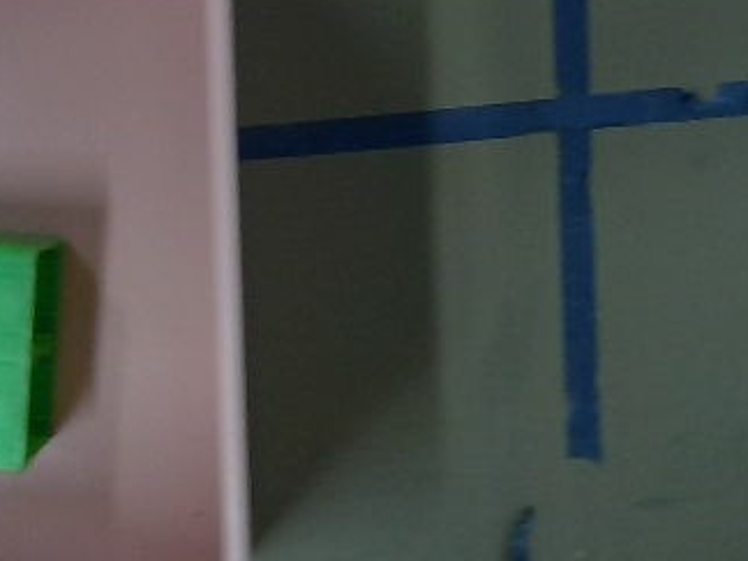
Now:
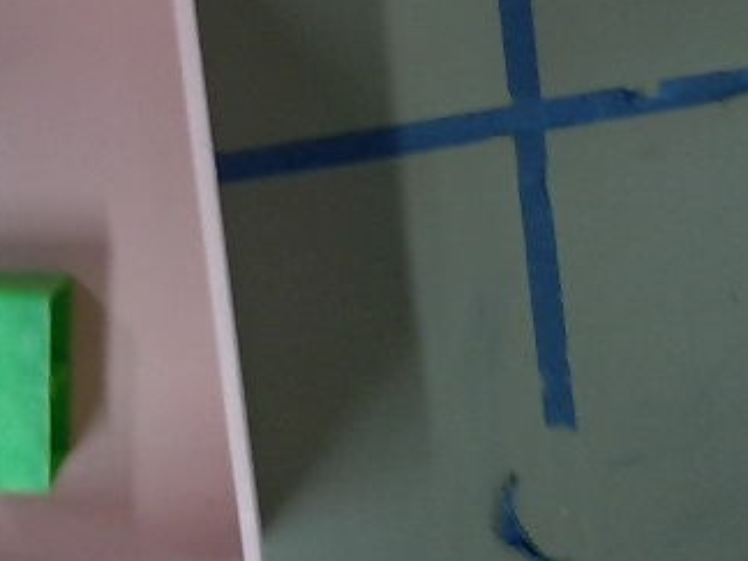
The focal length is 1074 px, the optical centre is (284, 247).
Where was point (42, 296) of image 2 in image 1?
[28, 252]
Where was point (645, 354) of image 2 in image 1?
[683, 384]
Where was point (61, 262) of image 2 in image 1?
[55, 226]
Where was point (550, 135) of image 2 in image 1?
[596, 133]
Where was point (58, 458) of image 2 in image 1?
[36, 439]
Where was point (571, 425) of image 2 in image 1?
[595, 458]
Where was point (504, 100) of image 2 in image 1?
[549, 92]
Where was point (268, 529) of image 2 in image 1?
[258, 545]
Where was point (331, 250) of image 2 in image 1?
[350, 241]
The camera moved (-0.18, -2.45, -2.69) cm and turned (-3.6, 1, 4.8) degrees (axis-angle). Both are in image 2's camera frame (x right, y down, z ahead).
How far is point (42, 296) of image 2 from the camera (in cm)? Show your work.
In image 1: (28, 252)
Lens distortion: small
Corrected for the turn = (28, 252) rotated by (3.6, -1, -4.8) degrees = (6, 207)
Shift in y = 207 - 296 = -89 px
Pixels from centre = 207 - 247 = -40 px
Depth = (focal length × move down - pixels from centre × move ahead) / shift = (1074 × (-2.45) - (-40) × (-2.69)) / (-89) = (-2631.3 - 107.6) / (-89) = -2738.9 / (-89) = 30.8 cm
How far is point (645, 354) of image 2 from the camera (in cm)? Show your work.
In image 1: (683, 384)
Lens distortion: small
Corrected for the turn = (683, 384) rotated by (3.6, -1, -4.8) degrees = (667, 283)
Shift in y = 283 - 354 = -71 px
Pixels from centre = 283 - 247 = 36 px
Depth = (focal length × move down - pixels from centre × move ahead) / shift = (1074 × (-2.45) - 36 × (-2.69)) / (-71) = (-2631.3 - (-96.84)) / (-71) = -2534.46 / (-71) = 35.7 cm
